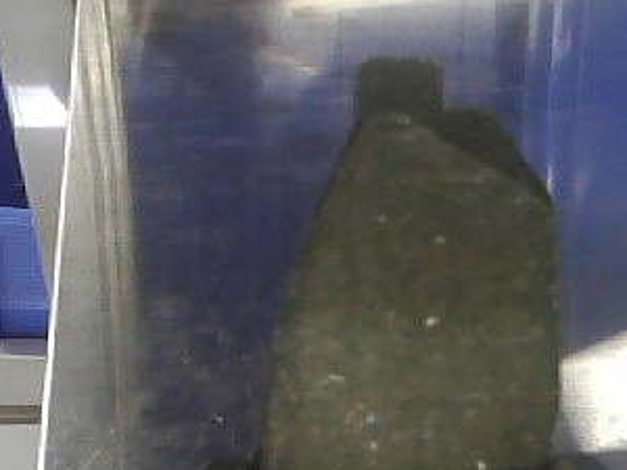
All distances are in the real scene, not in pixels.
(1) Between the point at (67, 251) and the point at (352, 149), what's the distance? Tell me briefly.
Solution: Close to 32.3 centimetres.
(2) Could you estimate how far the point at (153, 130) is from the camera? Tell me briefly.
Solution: About 48.5 centimetres.
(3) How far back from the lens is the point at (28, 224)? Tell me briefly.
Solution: The point at (28, 224) sits about 85.4 centimetres away.
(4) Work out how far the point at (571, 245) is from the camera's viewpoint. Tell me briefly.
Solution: About 44.3 centimetres from the camera.
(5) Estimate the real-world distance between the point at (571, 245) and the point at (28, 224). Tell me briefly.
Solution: About 53.3 centimetres apart.
